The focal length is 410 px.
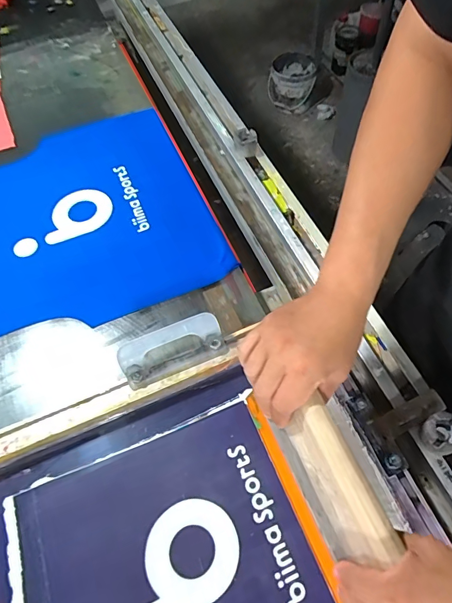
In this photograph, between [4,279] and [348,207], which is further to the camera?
[4,279]

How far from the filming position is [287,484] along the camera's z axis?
1.374 ft

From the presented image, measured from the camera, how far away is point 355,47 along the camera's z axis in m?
1.836

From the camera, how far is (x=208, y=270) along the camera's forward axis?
1.880 feet

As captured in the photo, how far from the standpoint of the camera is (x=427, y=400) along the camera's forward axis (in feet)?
1.379

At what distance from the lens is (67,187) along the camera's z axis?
65.7 centimetres

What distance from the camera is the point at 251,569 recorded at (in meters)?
0.398

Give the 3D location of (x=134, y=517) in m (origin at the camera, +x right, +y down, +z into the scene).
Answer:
(-0.093, 0.222, 0.427)

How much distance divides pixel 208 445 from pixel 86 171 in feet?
1.558

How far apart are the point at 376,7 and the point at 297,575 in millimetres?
2223

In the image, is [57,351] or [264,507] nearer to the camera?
[264,507]

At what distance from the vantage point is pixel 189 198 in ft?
2.087

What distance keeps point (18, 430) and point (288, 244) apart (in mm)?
410

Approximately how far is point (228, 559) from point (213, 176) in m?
0.537

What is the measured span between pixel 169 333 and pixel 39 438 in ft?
0.581

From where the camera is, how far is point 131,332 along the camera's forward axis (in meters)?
0.534

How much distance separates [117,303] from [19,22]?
0.771m

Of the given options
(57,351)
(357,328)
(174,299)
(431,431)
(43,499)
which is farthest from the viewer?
(57,351)

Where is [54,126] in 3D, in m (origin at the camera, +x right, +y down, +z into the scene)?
(-0.299, -0.308, 0.725)

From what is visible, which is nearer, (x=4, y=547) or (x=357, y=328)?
(x=357, y=328)

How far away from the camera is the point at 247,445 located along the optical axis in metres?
0.454

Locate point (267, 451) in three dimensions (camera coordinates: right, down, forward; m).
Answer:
(0.047, 0.164, 0.446)

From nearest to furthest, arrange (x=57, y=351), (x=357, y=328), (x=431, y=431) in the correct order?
(x=357, y=328), (x=431, y=431), (x=57, y=351)
